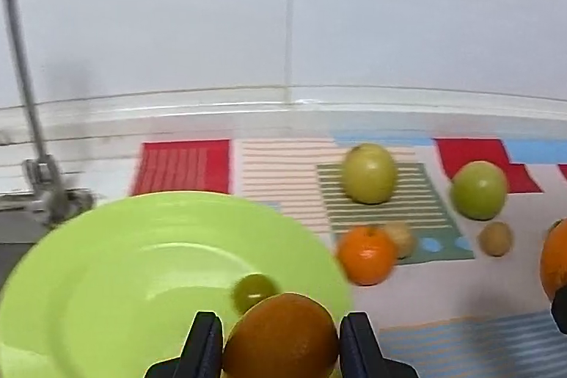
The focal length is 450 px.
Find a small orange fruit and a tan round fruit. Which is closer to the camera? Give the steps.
Small orange fruit: pixel (368, 253), depth ~ 28.4 cm
Tan round fruit: pixel (495, 239), depth ~ 31.5 cm
Comparison: 28.4 < 31.5
Closer to the camera: small orange fruit
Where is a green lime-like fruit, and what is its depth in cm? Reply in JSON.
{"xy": [478, 193], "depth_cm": 34.4}
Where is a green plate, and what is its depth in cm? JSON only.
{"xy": [108, 296], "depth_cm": 27.5}
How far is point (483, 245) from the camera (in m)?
0.325
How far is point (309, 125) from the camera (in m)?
0.437
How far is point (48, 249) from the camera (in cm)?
28.6
